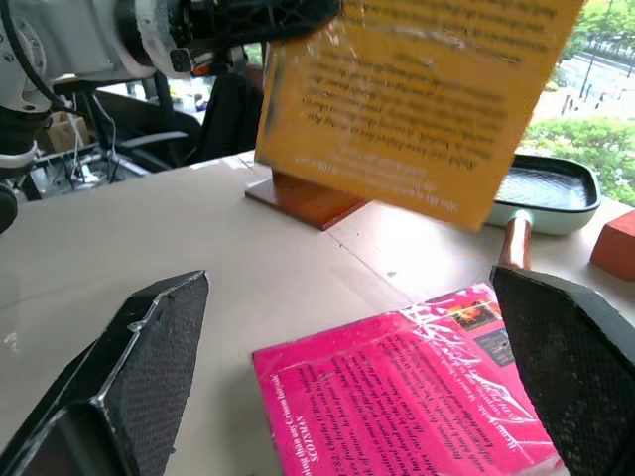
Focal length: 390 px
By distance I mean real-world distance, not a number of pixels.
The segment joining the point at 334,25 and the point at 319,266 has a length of 0.26 m.
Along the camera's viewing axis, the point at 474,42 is 0.20 m out.
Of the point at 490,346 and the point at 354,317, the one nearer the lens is the point at 490,346.
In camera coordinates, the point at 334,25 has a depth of 0.21 m.
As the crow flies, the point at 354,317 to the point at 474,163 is 0.19 m.
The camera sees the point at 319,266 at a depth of 0.43 m.
